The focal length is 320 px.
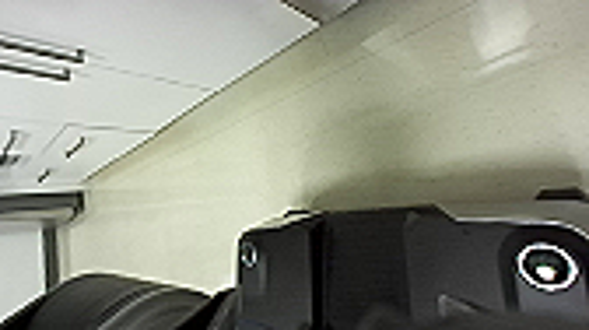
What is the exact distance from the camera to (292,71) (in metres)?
1.020

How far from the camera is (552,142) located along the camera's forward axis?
0.606 metres

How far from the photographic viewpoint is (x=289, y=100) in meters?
1.027

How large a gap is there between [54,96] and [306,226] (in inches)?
35.00

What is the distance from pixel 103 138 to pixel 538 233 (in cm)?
154.4

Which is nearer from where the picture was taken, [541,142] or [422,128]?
[541,142]

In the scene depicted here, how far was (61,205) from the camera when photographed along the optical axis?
7.343 ft

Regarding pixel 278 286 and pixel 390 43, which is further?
pixel 390 43

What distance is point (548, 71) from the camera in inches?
24.14

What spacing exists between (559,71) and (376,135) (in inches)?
14.94

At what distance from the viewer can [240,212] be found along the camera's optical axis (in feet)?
3.881

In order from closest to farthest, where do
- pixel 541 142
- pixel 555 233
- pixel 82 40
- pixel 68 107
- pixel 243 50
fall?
1. pixel 555 233
2. pixel 541 142
3. pixel 82 40
4. pixel 243 50
5. pixel 68 107

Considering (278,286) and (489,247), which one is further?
(278,286)

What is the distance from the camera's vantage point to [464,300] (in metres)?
0.436

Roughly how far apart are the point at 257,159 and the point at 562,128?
0.826m

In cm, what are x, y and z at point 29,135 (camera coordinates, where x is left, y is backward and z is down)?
(102.3, -122.4, -11.7)

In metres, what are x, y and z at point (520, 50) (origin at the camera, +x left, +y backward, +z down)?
(-0.461, -0.643, -0.233)

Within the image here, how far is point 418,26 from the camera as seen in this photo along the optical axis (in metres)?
0.763

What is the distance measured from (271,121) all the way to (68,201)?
1.988 metres

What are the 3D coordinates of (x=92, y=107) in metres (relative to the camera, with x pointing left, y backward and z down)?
(0.685, -1.078, -0.198)

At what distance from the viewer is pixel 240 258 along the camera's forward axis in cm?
75.5

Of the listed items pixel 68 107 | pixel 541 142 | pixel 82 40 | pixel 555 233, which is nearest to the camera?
pixel 555 233

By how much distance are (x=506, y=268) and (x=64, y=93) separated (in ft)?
3.839
